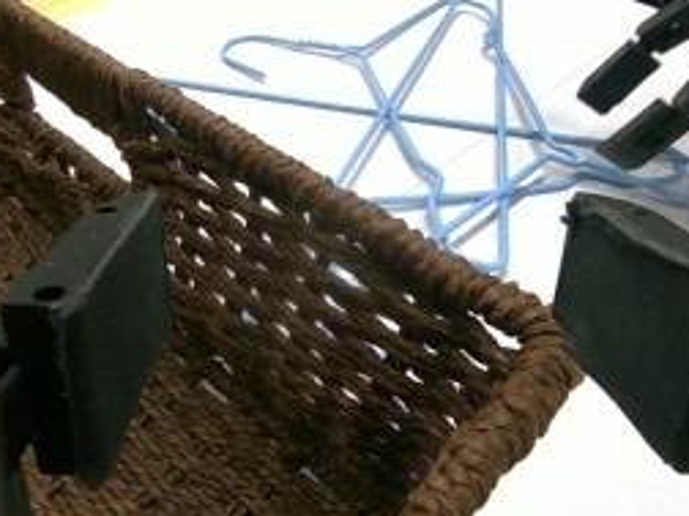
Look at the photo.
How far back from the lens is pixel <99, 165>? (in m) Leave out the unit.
0.226
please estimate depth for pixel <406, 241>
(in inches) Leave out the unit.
5.1
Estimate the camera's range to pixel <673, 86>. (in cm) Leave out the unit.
44.7
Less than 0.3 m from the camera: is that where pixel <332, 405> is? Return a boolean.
true
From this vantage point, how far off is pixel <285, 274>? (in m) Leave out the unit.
0.163
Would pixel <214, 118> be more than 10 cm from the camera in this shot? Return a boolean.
true
